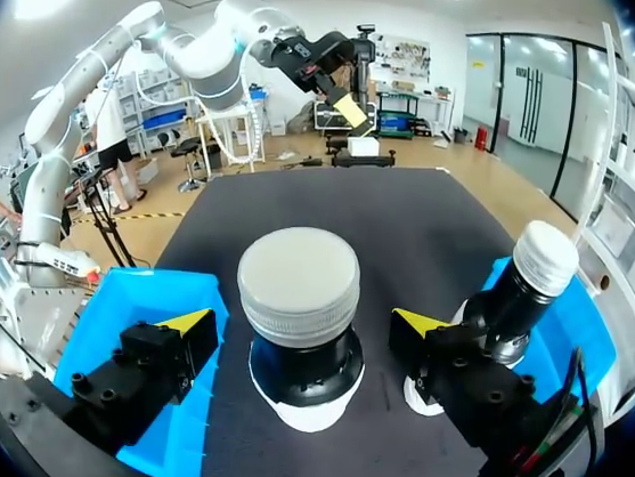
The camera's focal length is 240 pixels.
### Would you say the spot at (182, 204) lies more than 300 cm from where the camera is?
No.

